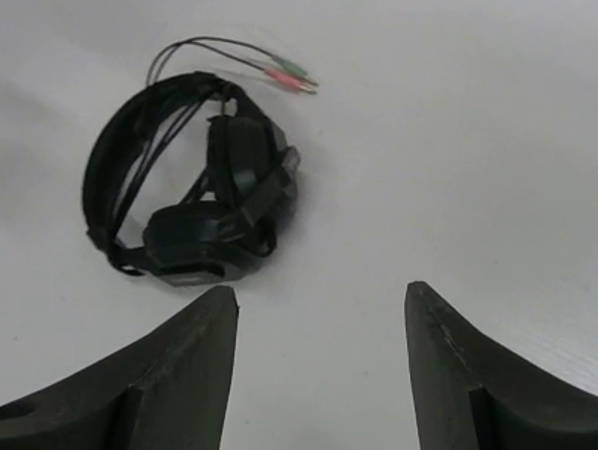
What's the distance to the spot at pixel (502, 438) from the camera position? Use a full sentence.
The spot at pixel (502, 438) sits 2.4in from the camera.
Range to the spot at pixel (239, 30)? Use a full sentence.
Relative to the camera, the spot at pixel (239, 30) sits at a depth of 21.6in.
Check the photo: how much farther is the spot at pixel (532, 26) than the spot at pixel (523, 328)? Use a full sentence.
How much farther the spot at pixel (532, 26) is than the spot at pixel (523, 328) from the camera: 3.1in.
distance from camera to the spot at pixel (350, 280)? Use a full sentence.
The spot at pixel (350, 280) sits 16.5in from the camera.
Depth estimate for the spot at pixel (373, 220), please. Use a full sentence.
The distance from the camera to the spot at pixel (373, 220) is 16.9in.
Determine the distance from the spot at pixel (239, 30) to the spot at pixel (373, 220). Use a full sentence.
The estimated distance from the spot at pixel (373, 220) to the spot at pixel (239, 30) is 9.3in.
